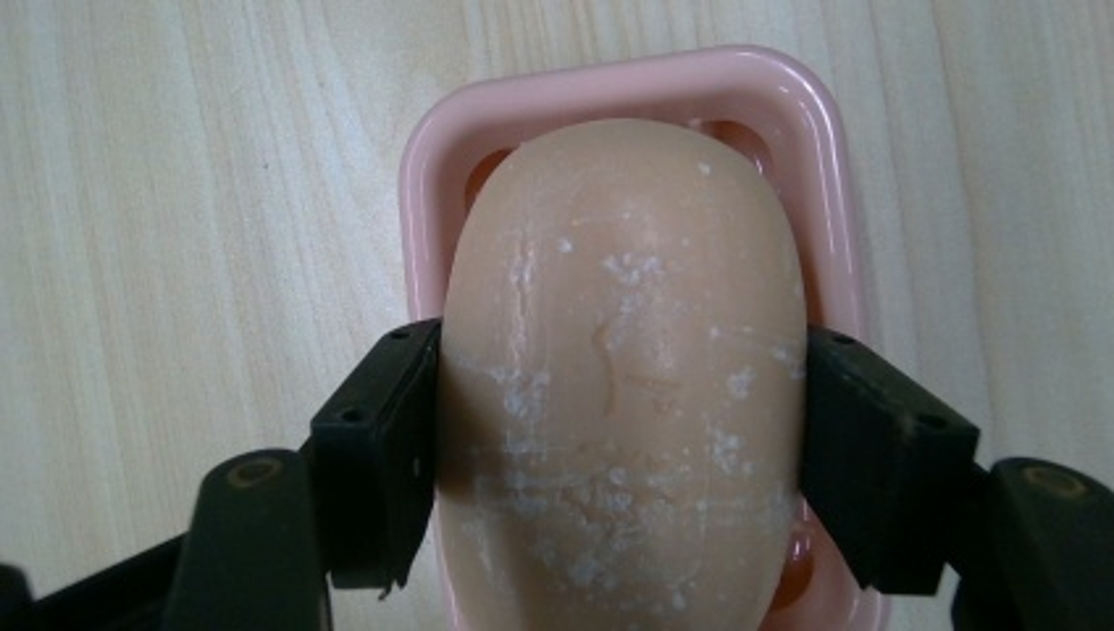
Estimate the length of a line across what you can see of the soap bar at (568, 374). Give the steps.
Actual span ≈ 5.2 cm
Opposite edges: (440, 372), (802, 379)
Span in the image = √((802 - 440)² + (379 - 372)²) = 362 px
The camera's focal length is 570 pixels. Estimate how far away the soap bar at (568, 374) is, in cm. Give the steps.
Distance from the camera = focal length × actual span / span in the image = 570 × 5.2 / 362 = 8.2 cm
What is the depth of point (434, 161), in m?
0.109
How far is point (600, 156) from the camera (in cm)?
7.8
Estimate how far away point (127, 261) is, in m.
0.152
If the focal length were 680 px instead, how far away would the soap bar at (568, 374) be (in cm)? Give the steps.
Distance from the camera = focal length × actual span / span in the image = 680 × 5.2 / 362 = 9.8 cm
